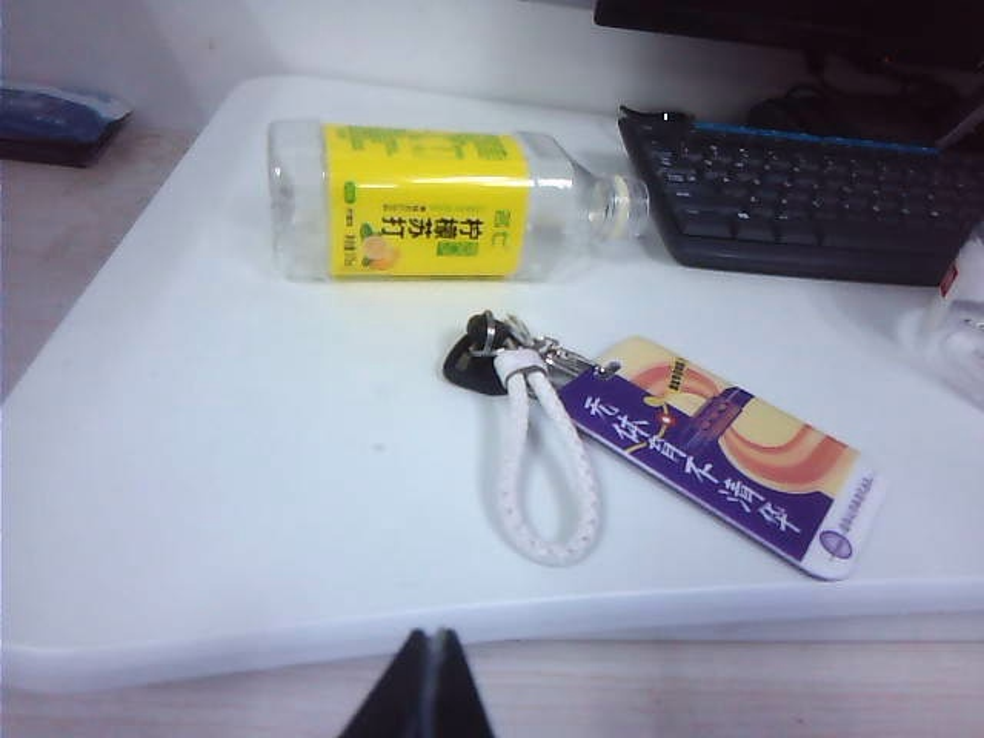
gripper approach offset of the yellow-labelled bottle at (x=438, y=202): 22.2 centimeters.
